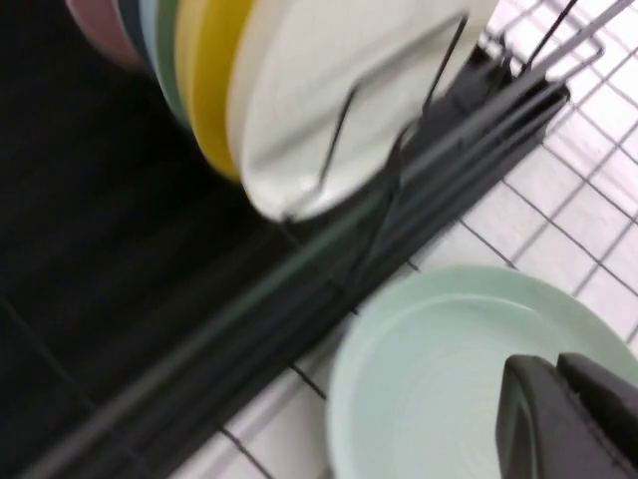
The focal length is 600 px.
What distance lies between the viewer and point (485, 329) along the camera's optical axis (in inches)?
15.49

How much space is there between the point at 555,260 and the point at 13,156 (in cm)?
36.3

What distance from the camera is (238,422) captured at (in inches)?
12.80

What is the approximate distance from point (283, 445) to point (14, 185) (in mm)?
213

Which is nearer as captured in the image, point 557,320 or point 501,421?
point 501,421

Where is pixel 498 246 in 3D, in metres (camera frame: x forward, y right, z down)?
(0.432, 0.127, 0.002)

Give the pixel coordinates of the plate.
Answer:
[449,379]

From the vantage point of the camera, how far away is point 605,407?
0.315 feet

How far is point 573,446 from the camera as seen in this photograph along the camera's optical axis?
82 millimetres

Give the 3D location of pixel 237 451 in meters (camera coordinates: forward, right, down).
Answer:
(0.318, -0.043, 0.108)

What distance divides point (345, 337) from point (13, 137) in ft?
0.765

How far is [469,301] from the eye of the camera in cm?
40.0

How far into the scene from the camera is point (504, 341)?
39.3 cm

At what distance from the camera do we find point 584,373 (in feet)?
0.342

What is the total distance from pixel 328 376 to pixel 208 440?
3.03 inches

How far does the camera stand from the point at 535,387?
0.098 m

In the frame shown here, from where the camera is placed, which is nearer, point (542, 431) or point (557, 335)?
point (542, 431)
